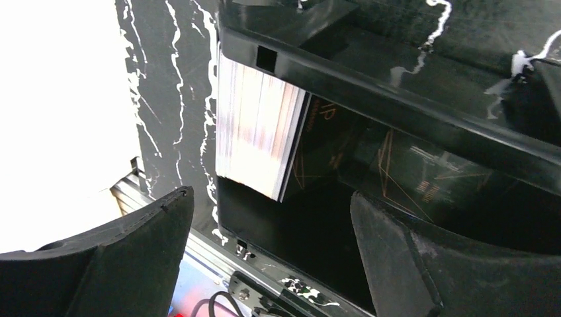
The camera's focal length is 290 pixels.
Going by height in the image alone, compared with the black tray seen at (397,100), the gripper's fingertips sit lower.
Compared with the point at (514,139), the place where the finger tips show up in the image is lower.
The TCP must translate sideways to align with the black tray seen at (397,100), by 35 mm to the right.
